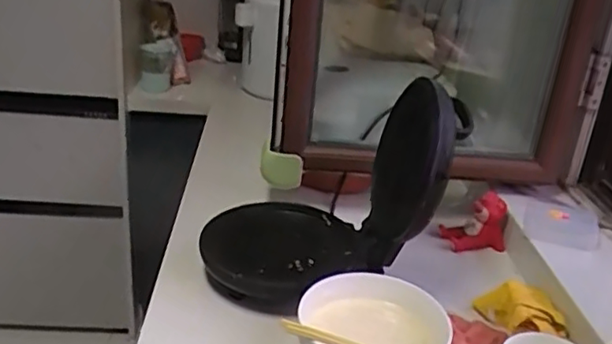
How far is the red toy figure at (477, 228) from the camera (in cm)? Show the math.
Edge pixels: (438, 226), (506, 226)
True span ≈ 12.6 cm
Apparent span = 506 - 438 = 68 px
Focal length ≈ 610 px
Distance = focal length * true span / apparent span = 610 * 12.6 / 68 = 113.0 cm
